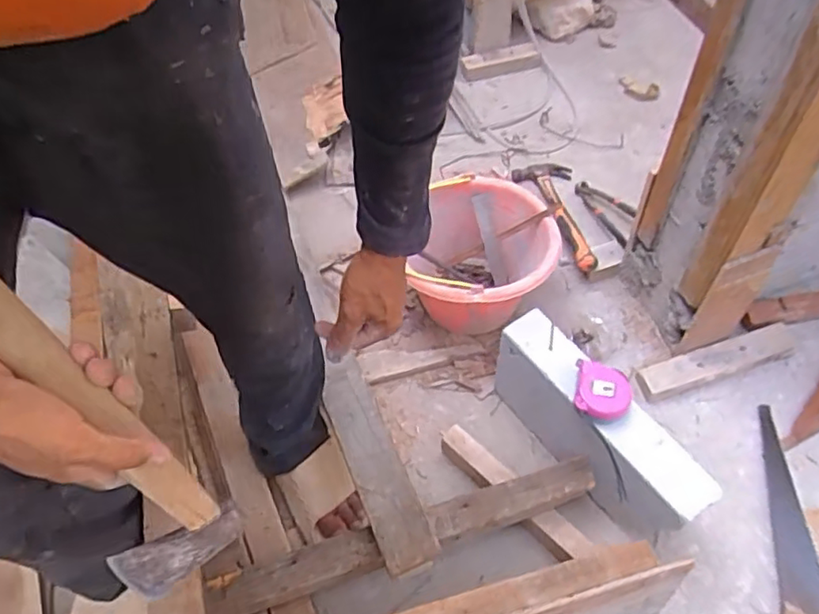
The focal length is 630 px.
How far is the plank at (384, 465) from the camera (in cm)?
90.5
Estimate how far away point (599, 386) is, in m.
0.877
